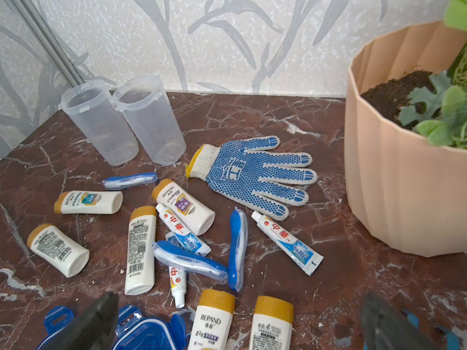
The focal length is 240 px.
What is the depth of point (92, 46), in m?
0.678
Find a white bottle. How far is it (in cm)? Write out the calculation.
Location: (272, 319)
Opposite edges: (250, 336), (290, 342)
Size in pixels = sqrt((290 - 250)**2 + (342 - 336)**2) = 40 px
Actual size ~ 4.1 cm
Depth = focal length * actual size / size in pixels = 240 * 4.1 / 40 = 24.6 cm
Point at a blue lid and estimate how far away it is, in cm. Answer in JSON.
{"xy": [150, 343], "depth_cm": 28.3}
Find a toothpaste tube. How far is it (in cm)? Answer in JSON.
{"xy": [306, 257], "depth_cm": 30.6}
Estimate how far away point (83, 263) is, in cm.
35.9
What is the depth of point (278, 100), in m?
0.537
